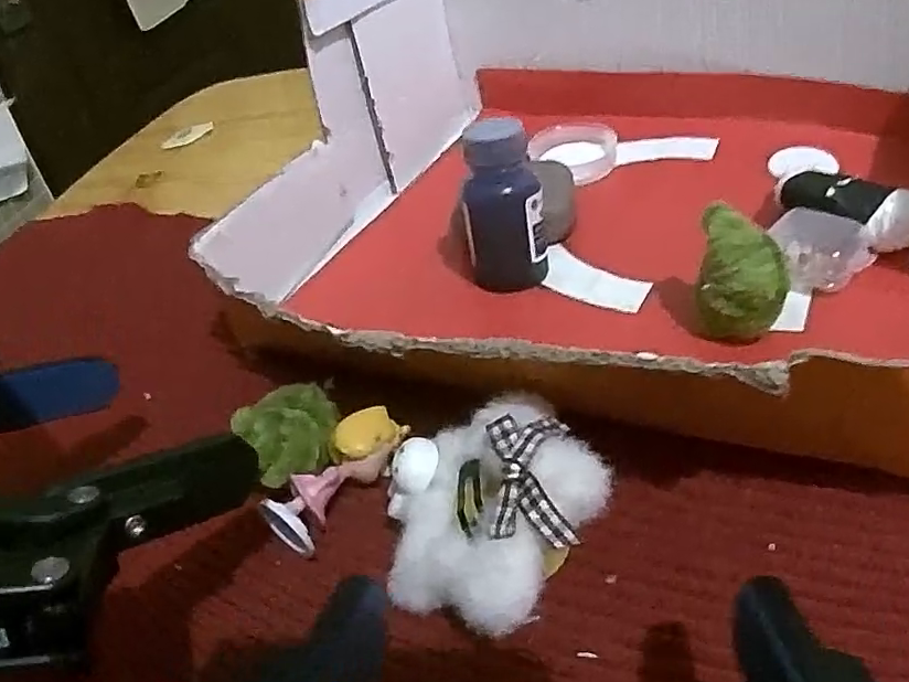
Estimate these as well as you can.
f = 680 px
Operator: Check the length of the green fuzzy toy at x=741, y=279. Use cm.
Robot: roughly 3.7 centimetres
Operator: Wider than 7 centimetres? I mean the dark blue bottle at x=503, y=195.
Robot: no
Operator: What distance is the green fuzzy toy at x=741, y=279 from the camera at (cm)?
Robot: roughly 18.7 centimetres
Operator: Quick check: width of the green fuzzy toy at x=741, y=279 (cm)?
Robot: roughly 2.7 centimetres
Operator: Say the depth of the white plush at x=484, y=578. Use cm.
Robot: roughly 13.9 centimetres
